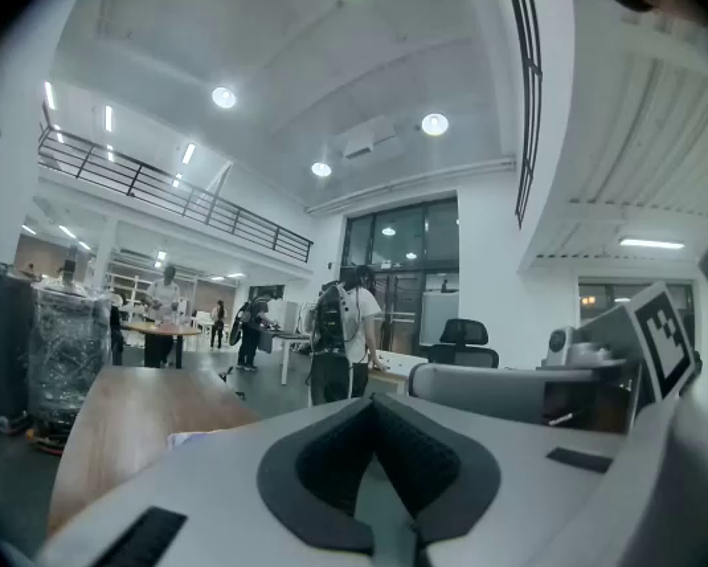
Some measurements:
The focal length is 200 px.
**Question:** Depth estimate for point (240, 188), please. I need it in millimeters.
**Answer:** Point (240, 188) lies at roughly 4832 mm from the camera.

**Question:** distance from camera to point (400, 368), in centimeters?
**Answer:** Looking through the camera, point (400, 368) is about 150.9 cm away.

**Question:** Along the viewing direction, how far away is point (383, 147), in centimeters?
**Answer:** The distance between the lens and point (383, 147) is 439.5 cm.

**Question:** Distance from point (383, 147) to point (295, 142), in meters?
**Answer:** The real-world distance between point (295, 142) and point (383, 147) is approximately 2.241 m.

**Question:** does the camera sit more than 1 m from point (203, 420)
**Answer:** no

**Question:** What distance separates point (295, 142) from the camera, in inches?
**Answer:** The range from the camera to point (295, 142) is 181.0 in.

